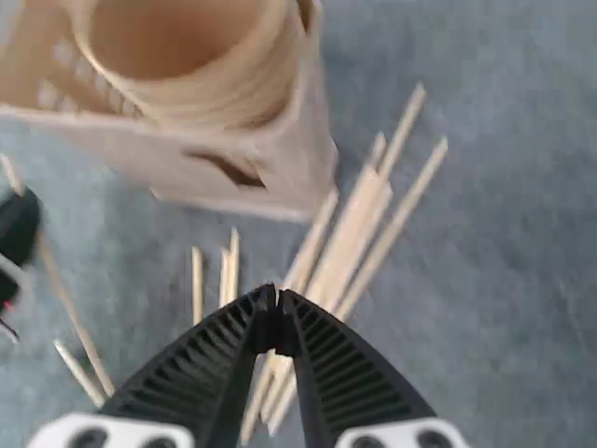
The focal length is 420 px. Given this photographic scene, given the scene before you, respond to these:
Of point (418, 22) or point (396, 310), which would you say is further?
point (418, 22)

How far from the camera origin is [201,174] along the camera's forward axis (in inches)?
9.91

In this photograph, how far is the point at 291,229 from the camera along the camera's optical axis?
31.2 centimetres

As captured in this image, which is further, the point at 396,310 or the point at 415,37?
the point at 415,37

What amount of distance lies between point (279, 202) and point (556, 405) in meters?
0.22

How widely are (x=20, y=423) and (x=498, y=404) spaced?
1.125 feet

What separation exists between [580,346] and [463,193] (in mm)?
124

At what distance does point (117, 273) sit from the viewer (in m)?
0.33

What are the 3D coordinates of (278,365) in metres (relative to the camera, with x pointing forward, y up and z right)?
(0.292, -0.098, -0.020)

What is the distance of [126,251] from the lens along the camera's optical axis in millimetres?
328

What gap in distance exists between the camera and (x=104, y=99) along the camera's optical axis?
275 mm

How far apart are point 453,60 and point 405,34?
44 millimetres

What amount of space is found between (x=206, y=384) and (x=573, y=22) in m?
0.37

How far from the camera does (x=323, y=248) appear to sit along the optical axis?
306 millimetres

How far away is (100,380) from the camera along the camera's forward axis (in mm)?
312

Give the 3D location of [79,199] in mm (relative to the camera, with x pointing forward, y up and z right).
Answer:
(343, 21, -185)

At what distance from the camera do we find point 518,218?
292 mm

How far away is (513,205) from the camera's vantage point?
294 mm

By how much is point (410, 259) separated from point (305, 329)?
0.659 ft

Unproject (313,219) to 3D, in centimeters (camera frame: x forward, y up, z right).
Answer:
(31.2, 0.4, 0.4)

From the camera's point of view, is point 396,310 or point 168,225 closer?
point 396,310
